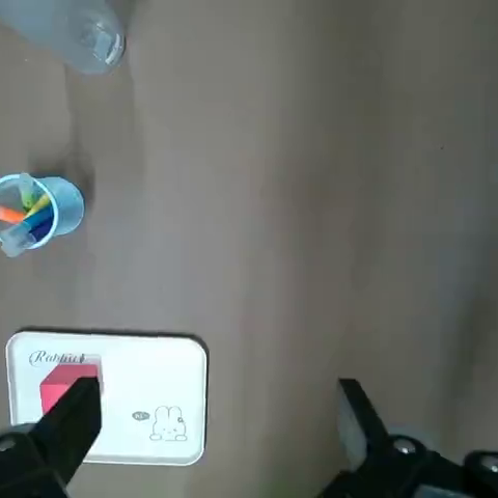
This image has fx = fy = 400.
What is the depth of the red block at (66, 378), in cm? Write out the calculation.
True span ~ 8.0 cm
Edges: (41, 396), (89, 364)
Apparent span = sqrt((89 - 41)**2 + (396 - 364)**2) = 58 px
Distance = focal length * true span / apparent span = 400 * 8.0 / 58 = 55.2 cm
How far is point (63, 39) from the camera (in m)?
0.42
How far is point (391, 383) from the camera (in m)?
0.64
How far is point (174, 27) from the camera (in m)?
0.54
